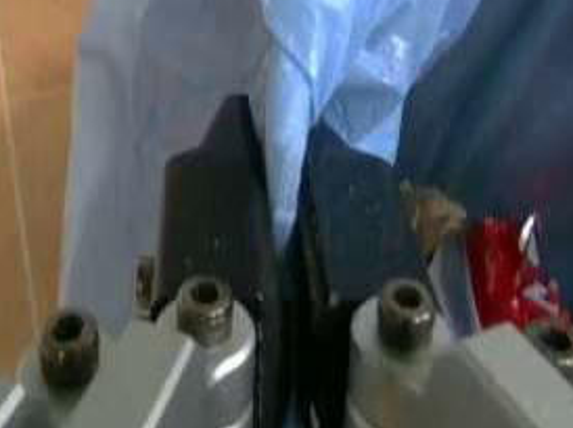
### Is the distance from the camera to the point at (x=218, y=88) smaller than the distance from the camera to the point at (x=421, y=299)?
No

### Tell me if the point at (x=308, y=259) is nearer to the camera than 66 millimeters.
No

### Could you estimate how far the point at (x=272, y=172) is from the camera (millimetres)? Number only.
108

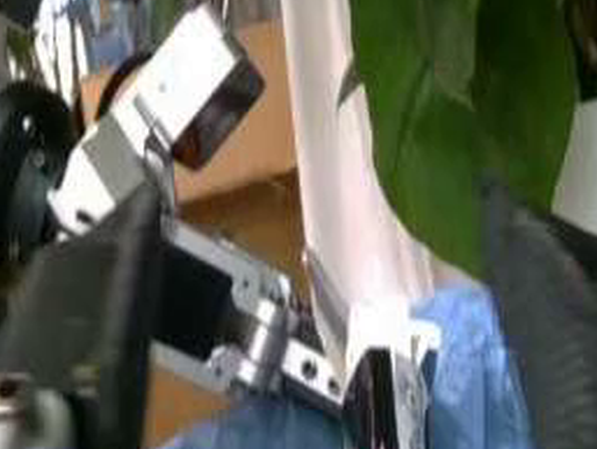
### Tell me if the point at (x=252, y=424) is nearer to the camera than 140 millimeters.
No

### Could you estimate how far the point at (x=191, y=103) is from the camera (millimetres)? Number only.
284

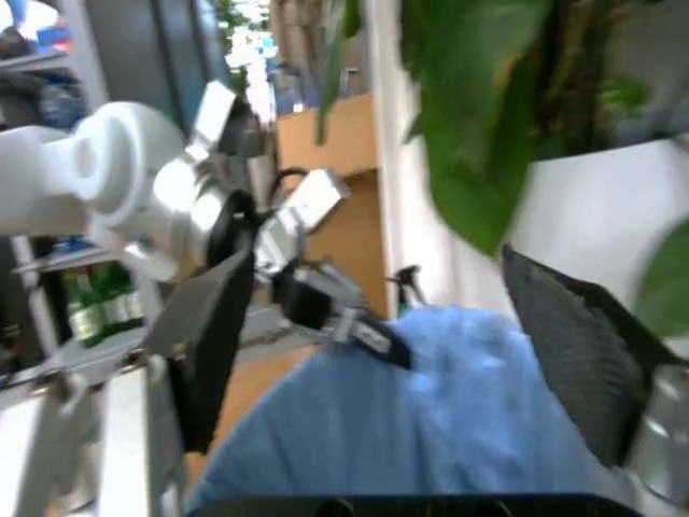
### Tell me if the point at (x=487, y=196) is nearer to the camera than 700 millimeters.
Yes

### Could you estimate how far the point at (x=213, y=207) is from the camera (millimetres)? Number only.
302

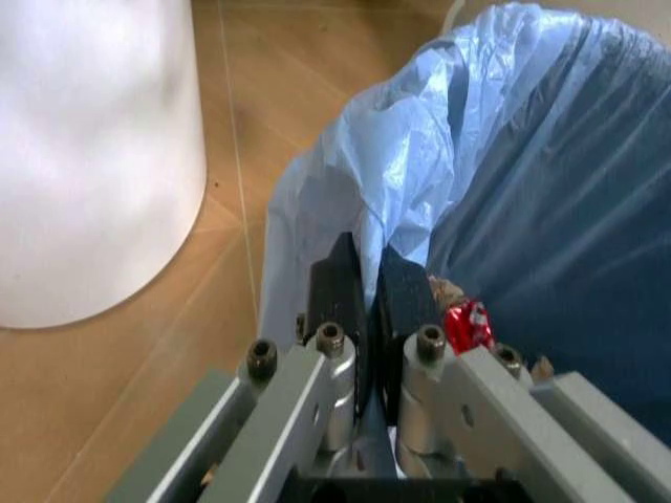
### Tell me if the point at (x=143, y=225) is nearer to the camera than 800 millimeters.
Yes

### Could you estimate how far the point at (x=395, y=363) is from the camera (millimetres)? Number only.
93

